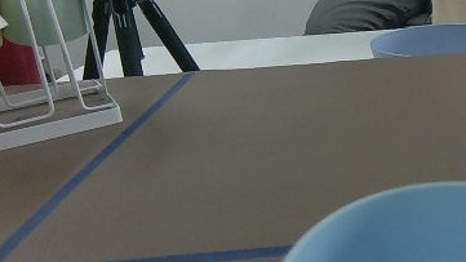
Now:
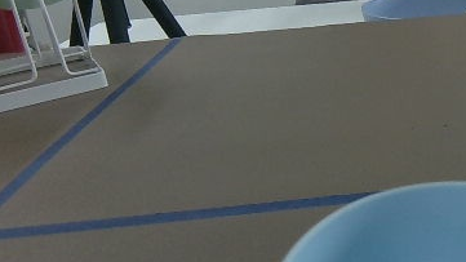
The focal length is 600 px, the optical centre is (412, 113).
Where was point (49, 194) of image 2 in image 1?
[66, 233]
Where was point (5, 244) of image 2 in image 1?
out of view
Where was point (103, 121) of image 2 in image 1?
[118, 158]
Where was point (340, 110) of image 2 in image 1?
[349, 151]
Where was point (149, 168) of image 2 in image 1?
[162, 208]
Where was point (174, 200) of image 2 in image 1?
[188, 242]
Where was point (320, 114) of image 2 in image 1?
[330, 155]
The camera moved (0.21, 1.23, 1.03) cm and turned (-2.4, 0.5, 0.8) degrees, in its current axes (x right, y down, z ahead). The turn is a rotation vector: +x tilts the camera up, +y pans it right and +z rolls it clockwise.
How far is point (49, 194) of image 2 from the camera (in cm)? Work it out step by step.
Same point in image 1: (66, 233)
Lens distortion: small
Corrected for the turn = (66, 233) rotated by (2.4, -0.5, -0.8) degrees = (63, 212)
Parallax in y = 212 - 194 = 18 px
Pixels from centre = 212 - 113 = 99 px
Depth = (focal length * move down - pixels from centre * move ahead) / parallax = (600 * 1.23 - 99 * 1.03) / 18 = (738 - 101.97) / 18 = 636.03 / 18 = 35.3 cm
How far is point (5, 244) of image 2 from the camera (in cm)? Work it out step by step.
Same point in image 1: out of view, so can't triangulate
Depth ≈ 29.6 cm
